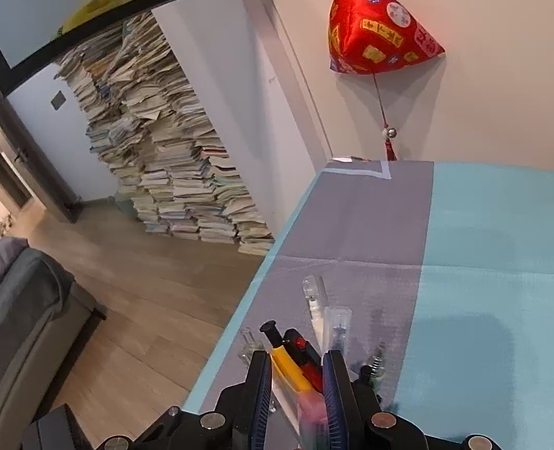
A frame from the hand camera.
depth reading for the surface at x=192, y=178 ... 45 inches
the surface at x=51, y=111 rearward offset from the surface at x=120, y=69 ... 39 inches
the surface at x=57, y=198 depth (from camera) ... 108 inches
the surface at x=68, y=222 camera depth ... 107 inches
